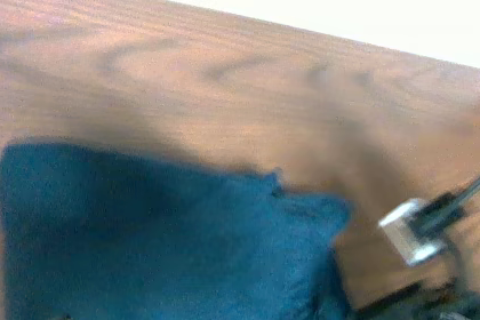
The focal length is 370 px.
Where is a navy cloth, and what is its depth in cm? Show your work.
Pixel: (170, 250)
Edges: (6, 276), (337, 276)
Size in pixels = 337 - 6 = 331 px
Actual size: about 26.7 cm
Depth = focal length * actual size / size in pixels = 370 * 26.7 / 331 = 29.8 cm
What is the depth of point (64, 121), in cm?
29.6
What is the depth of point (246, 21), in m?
0.442
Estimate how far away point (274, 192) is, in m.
0.362
